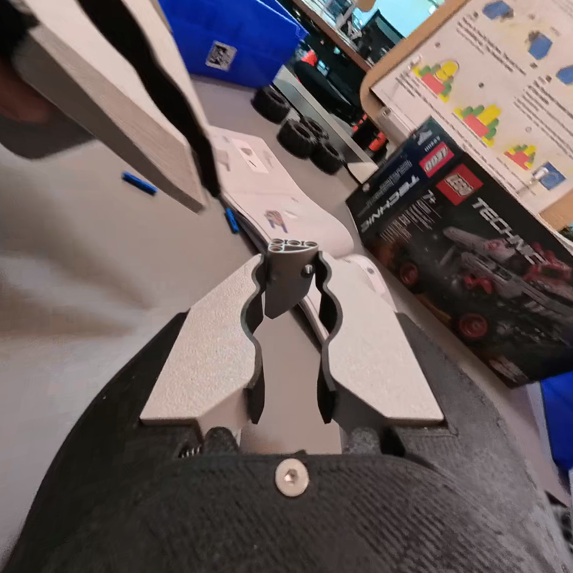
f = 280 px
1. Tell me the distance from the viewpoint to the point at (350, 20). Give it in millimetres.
1804mm
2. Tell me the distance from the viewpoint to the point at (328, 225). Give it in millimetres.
295mm
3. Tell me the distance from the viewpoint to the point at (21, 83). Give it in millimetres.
82mm
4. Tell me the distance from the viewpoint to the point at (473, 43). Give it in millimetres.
370mm
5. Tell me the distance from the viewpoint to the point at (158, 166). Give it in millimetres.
99mm
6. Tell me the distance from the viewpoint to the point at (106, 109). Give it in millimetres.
83mm
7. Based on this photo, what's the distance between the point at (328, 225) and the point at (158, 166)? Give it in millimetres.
216mm
